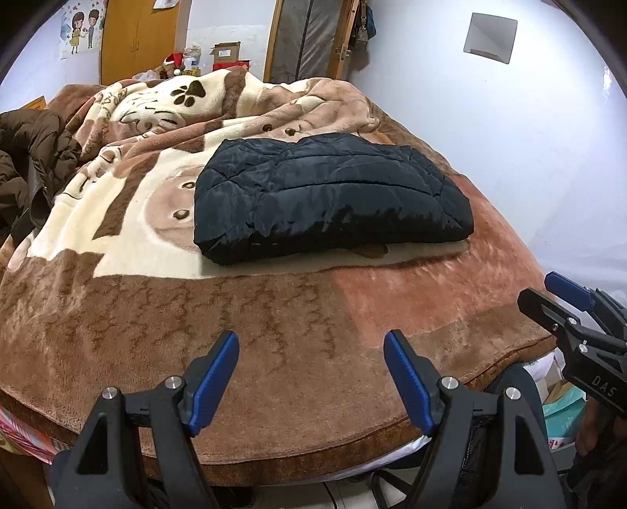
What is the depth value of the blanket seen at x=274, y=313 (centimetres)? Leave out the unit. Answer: 28.5
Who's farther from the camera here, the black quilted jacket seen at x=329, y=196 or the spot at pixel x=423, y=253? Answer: spot at pixel x=423, y=253
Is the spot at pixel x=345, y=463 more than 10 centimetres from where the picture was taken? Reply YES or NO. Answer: YES.
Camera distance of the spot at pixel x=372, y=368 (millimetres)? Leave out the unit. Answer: 248
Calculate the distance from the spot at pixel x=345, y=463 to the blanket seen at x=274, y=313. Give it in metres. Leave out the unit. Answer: 0.191
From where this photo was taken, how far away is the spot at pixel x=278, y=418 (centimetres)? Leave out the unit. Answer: 20.0
